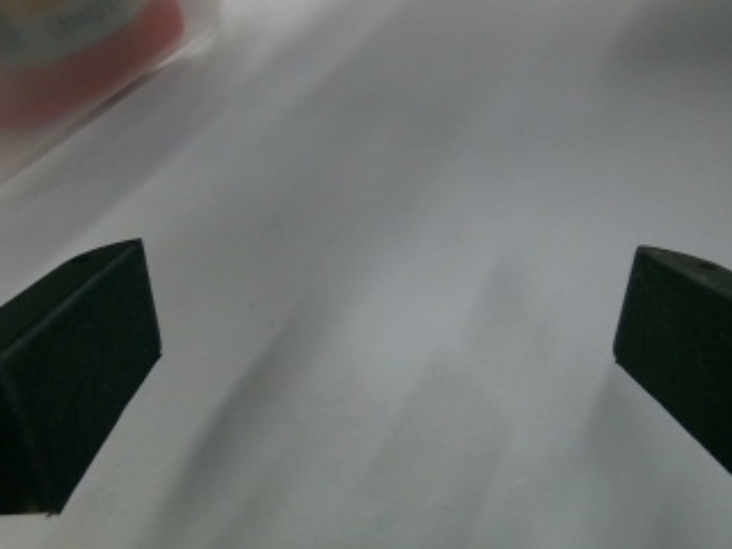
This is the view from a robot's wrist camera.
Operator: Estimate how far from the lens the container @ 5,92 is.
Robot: Looks like 13.9 centimeters.
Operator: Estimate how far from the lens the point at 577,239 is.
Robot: Looks like 14.4 centimeters.
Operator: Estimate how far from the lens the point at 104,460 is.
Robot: Looks like 11.7 centimeters.
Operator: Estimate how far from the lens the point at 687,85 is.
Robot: Looks like 17.3 centimeters.
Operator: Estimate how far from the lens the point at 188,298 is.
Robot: Looks like 13.7 centimeters.
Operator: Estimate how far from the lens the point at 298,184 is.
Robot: Looks like 15.5 centimeters.
